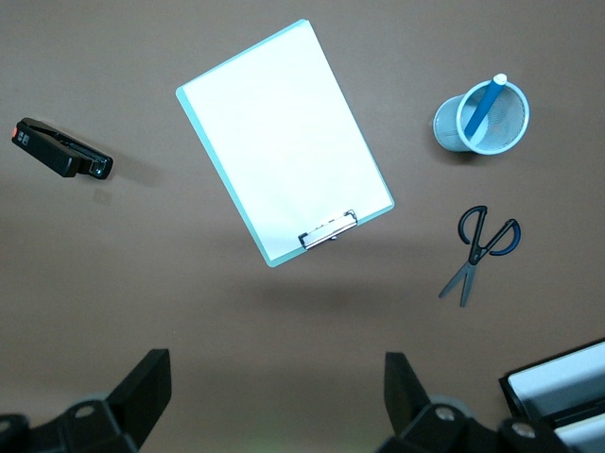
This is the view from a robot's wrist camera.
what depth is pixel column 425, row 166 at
0.554 metres
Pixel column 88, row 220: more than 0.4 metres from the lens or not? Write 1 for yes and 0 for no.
1
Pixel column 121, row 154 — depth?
0.565 metres
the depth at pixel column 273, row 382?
0.619 metres
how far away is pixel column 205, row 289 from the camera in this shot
0.596 metres
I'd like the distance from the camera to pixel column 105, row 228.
0.585 metres
